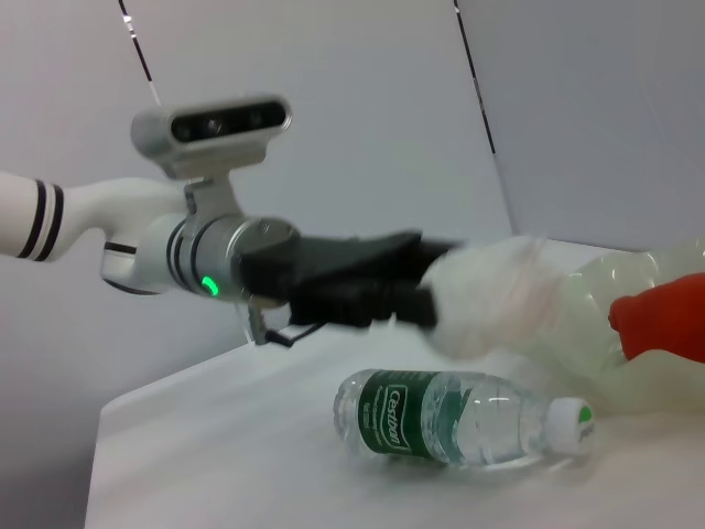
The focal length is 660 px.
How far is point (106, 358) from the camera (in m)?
0.857
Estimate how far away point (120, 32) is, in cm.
80.3
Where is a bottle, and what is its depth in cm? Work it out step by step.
Position in the image: (458, 419)
Endpoints: (334, 413), (594, 425)
Apparent size = sqrt((594 - 334)**2 + (425 - 413)**2) = 260 px
Real size ~ 18.0 cm
Depth = focal length * real size / apparent size = 660 * 18.0 / 260 = 45.7 cm
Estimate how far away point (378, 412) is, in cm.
45.8
